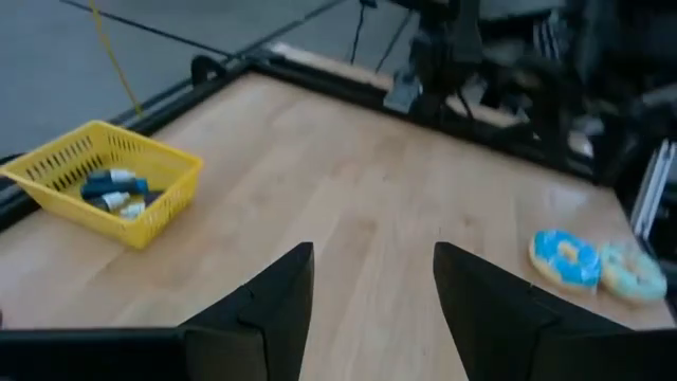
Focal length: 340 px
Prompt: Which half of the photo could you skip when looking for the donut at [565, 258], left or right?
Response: left

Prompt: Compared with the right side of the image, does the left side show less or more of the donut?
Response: less

